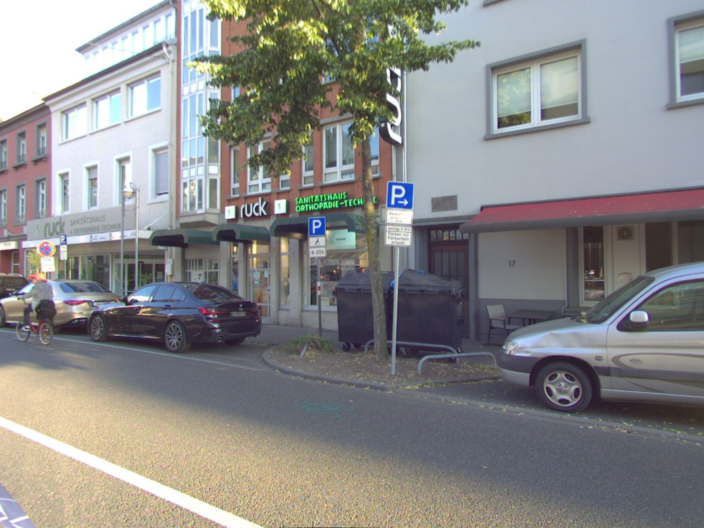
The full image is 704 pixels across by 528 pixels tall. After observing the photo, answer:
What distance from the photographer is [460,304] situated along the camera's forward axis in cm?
803

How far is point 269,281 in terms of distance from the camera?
15.9m

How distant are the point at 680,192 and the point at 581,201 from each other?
1542 millimetres

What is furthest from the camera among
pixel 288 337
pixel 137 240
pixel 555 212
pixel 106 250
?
pixel 106 250

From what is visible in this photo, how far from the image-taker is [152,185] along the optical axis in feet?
55.0

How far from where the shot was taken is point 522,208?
9.30m

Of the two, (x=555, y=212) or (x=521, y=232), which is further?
(x=521, y=232)

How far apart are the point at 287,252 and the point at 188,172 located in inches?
184

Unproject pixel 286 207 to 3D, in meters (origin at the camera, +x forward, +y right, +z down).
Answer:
(13.00, -1.97, -1.62)

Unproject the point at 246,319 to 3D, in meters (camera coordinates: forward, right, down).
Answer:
(9.09, -2.21, 1.12)

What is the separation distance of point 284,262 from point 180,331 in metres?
5.27

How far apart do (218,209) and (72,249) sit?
7288mm

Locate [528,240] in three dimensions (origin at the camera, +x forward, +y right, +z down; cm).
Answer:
(971, 382, -50)

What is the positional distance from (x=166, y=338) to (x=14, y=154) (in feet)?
71.0

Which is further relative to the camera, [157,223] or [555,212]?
[157,223]

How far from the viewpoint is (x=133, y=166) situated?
1739cm

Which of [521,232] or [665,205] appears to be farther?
[521,232]

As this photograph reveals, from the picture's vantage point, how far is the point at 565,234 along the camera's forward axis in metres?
9.32

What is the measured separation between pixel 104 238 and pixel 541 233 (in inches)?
581

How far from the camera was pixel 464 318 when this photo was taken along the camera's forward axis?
8.17m

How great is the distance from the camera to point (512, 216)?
8.44m

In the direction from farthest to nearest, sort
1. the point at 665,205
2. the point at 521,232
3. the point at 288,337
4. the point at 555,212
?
the point at 288,337
the point at 521,232
the point at 555,212
the point at 665,205

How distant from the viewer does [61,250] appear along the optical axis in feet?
54.0
